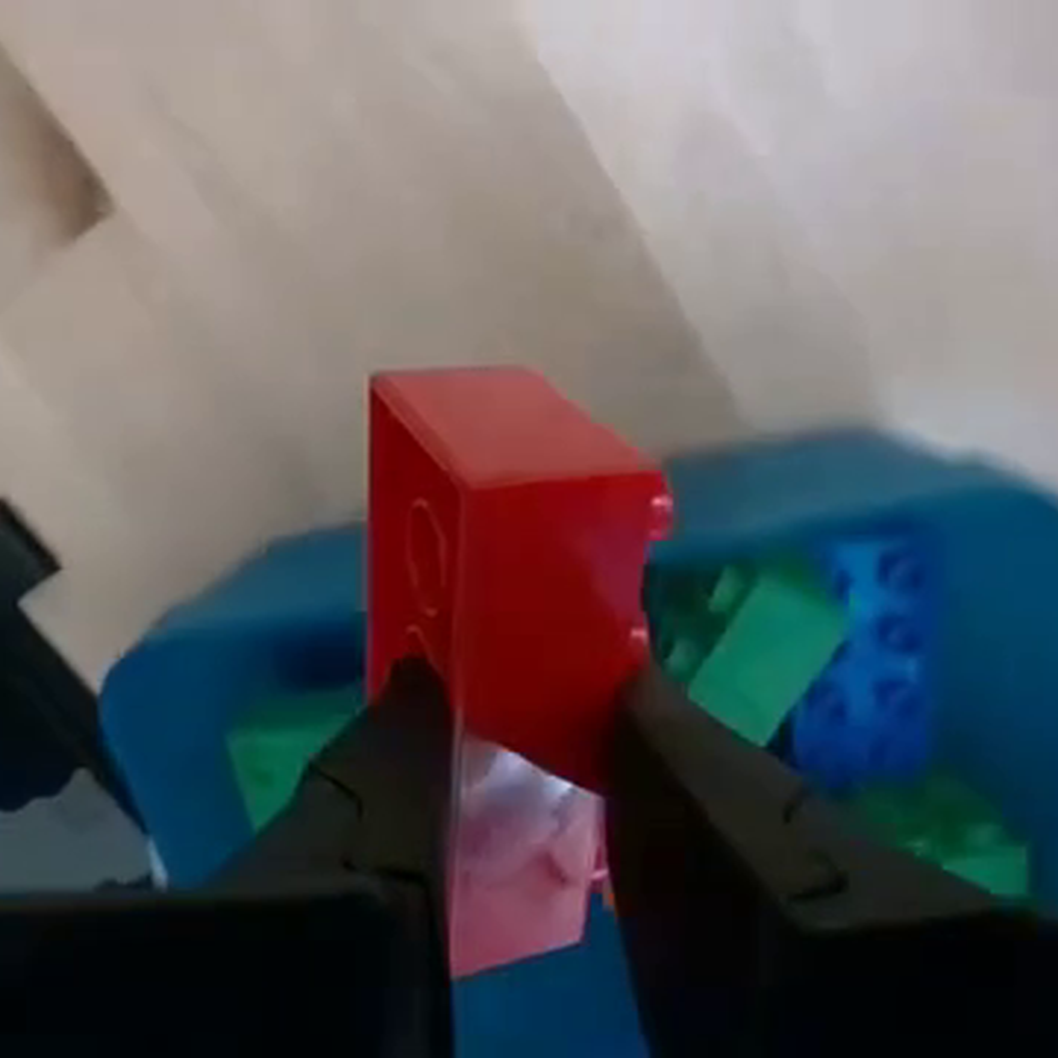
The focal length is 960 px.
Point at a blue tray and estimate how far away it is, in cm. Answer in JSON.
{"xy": [1041, 601], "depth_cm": 17.9}
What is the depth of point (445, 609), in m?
0.10
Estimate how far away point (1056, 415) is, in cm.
21.2
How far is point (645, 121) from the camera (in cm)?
19.8
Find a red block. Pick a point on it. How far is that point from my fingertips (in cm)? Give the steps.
Where the fingertips would meet: pixel (544, 696), depth ~ 10.9 cm
Red block: pixel (504, 530), depth ~ 8.8 cm
Forward = object depth - fingertip depth = 8.8 - 10.9 = -2.1 cm
Right of the fingertips ~ -0.6 cm
Down from the fingertips ~ -1.9 cm
Total distance = sqrt(forward**2 + right**2 + down**2) = sqrt((-2.1)**2 + (-0.6)**2 + (-1.9)**2) = 2.9 cm
